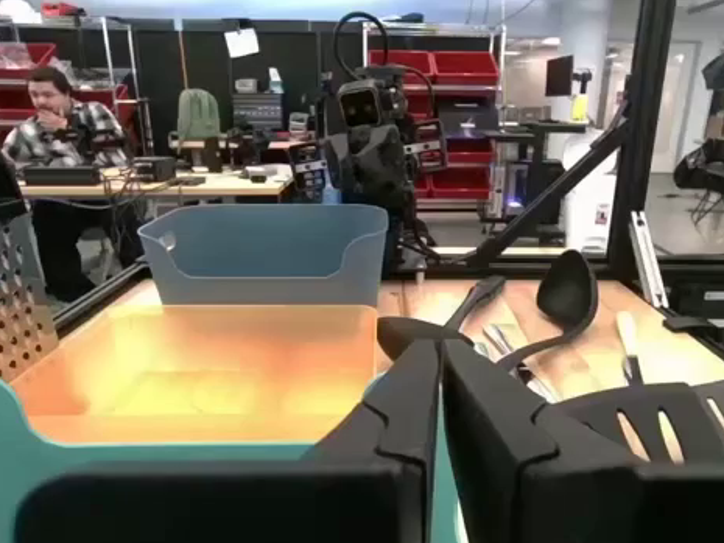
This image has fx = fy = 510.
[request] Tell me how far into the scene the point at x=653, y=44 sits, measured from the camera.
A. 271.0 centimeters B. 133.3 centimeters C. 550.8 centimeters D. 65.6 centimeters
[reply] D
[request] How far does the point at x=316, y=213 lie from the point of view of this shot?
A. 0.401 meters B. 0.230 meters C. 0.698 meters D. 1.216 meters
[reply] C
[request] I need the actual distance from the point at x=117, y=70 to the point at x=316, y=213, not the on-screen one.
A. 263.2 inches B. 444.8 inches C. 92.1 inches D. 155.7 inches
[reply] D
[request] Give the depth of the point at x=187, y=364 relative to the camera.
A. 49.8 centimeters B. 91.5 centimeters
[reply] A
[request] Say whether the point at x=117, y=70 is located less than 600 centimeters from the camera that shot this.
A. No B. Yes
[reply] B
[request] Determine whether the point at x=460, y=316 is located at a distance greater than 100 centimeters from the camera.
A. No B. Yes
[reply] A
